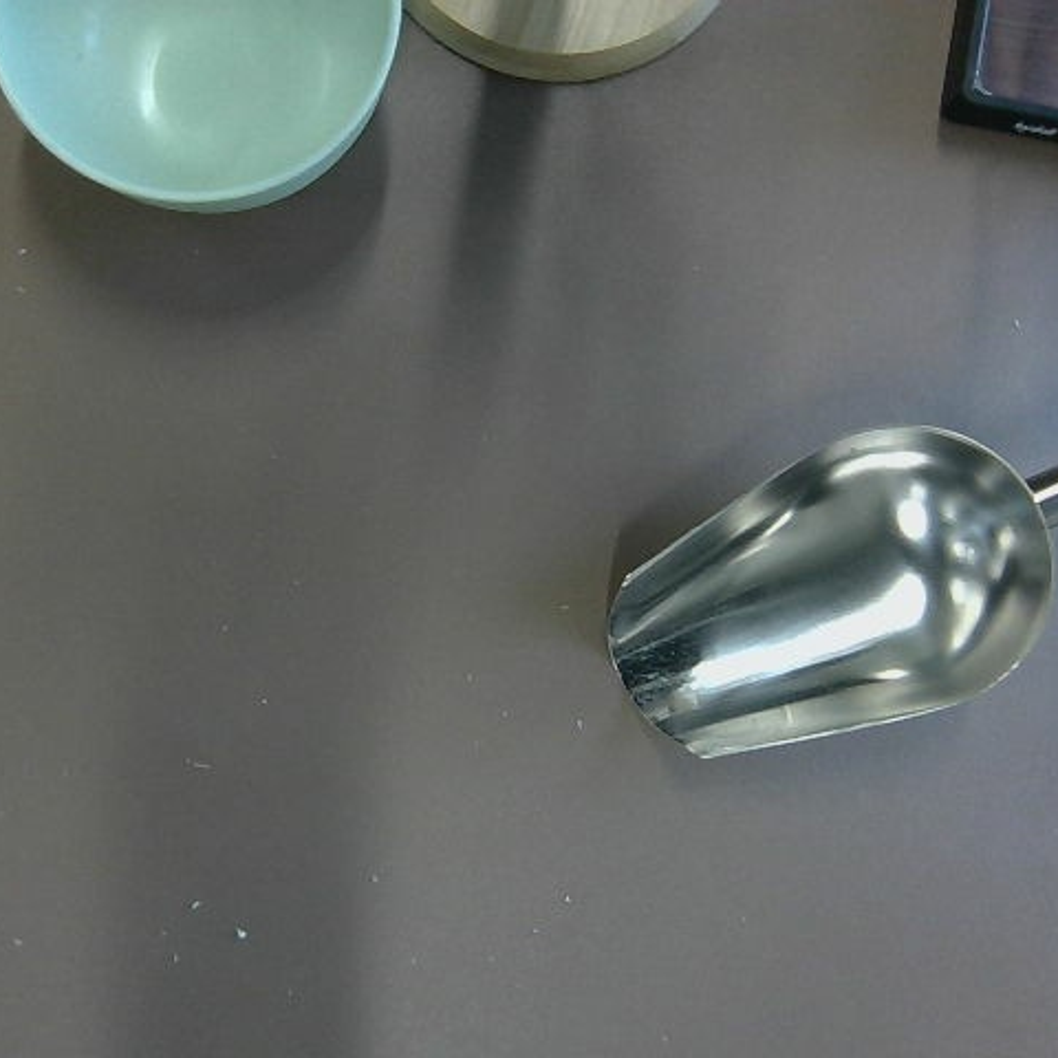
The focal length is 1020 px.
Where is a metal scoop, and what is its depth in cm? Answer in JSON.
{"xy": [834, 583], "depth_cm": 36.8}
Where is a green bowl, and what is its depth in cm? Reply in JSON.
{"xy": [190, 89], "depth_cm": 37.9}
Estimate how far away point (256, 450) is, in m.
0.381
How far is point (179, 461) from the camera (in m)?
0.380
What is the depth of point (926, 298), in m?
0.393
